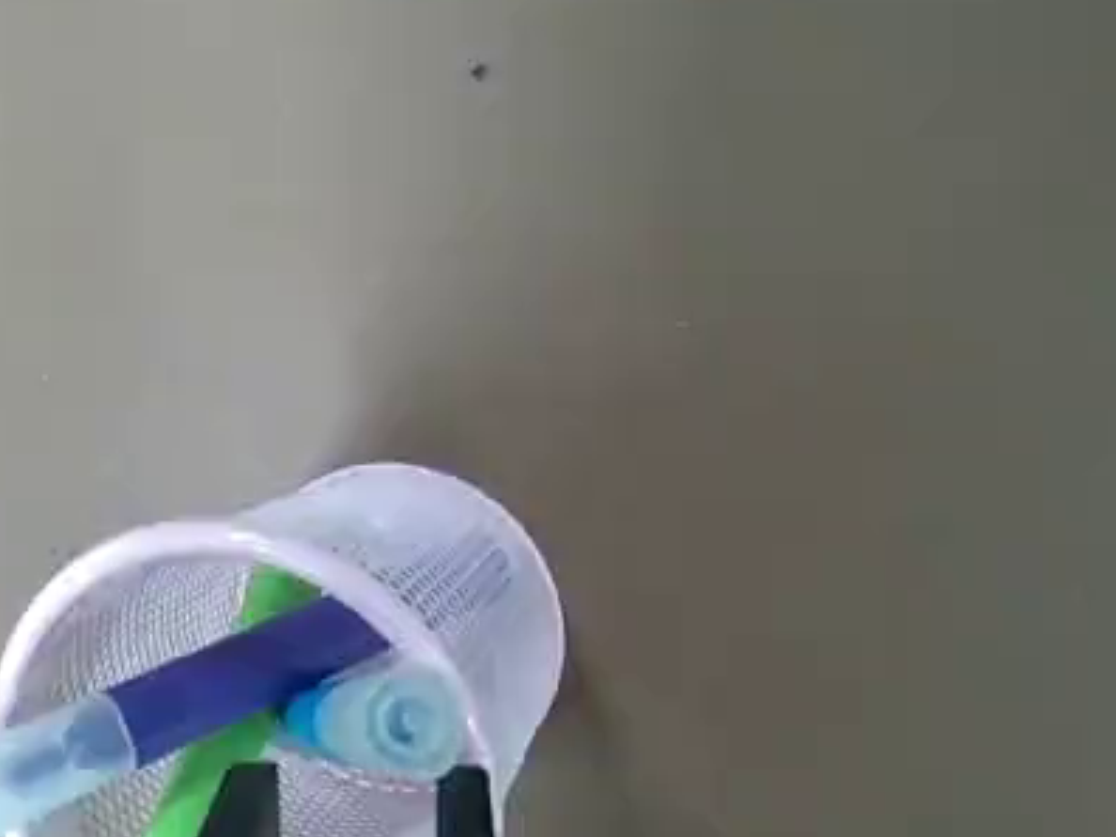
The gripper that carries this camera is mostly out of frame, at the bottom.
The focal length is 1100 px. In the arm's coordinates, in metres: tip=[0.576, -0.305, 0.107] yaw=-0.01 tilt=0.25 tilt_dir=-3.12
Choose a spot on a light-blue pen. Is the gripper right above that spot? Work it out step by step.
Light-blue pen: pixel (387, 722)
Where the gripper would land: (408, 754)
Offset right in the image: about -0.005 m
Offset up in the image: about 0.003 m
Image right, in the arm's axes = (cos(yaw), sin(yaw)) = (cos(-0.01), sin(-0.01)) = (1.000, -0.010)
Image up, in the arm's axes = (-sin(yaw), cos(yaw)) = (0.010, 1.000)
Move = offset right * image right + offset up * image up = -0.005 * (1.000, -0.010) + 0.003 * (0.010, 1.000) = (-0.005, 0.003) m
Goal = tip + move = (0.576, -0.305) + (-0.005, 0.003) = (0.571, -0.302) m
Length of the move = sqrt((-0.005)^2 + 0.003^2) = 0.006 m
Lined up (within 0.02 m)? 0.006 < 0.02, so yes
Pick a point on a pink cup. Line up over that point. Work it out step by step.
Pink cup: pixel (466, 548)
Where the gripper would land: (408, 754)
Offset right in the image: about -0.001 m
Offset up in the image: about 0.026 m
Image right, in the arm's axes = (cos(yaw), sin(yaw)) = (cos(-0.01), sin(-0.01)) = (1.000, -0.010)
Image up, in the arm's axes = (-sin(yaw), cos(yaw)) = (0.010, 1.000)
Move = offset right * image right + offset up * image up = -0.001 * (1.000, -0.010) + 0.026 * (0.010, 1.000) = (-0.001, 0.026) m
Goal = tip + move = (0.576, -0.305) + (-0.001, 0.026) = (0.575, -0.279) m
Length of the move = sqrt((-0.001)^2 + 0.026^2) = 0.026 m
Already lined up (within 0.02 m)? 0.026 >= 0.02, so no
